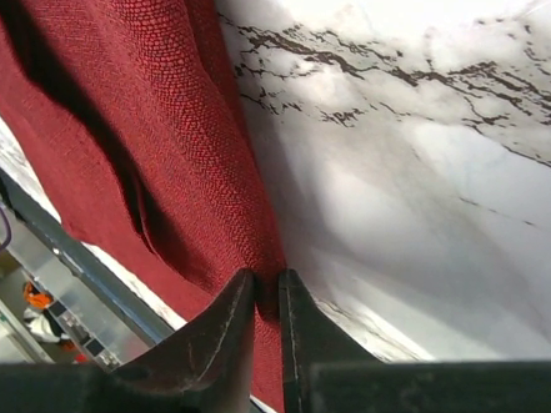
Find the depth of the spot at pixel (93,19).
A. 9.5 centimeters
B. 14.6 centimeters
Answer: B
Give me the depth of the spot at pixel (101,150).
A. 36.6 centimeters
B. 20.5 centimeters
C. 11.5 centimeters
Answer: B
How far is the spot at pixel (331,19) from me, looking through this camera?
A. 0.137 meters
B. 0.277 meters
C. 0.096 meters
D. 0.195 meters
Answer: C
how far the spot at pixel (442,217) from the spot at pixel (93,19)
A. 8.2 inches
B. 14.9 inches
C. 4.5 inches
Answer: C
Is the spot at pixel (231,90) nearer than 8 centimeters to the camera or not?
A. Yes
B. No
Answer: B
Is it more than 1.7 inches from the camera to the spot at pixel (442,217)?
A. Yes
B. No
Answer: A
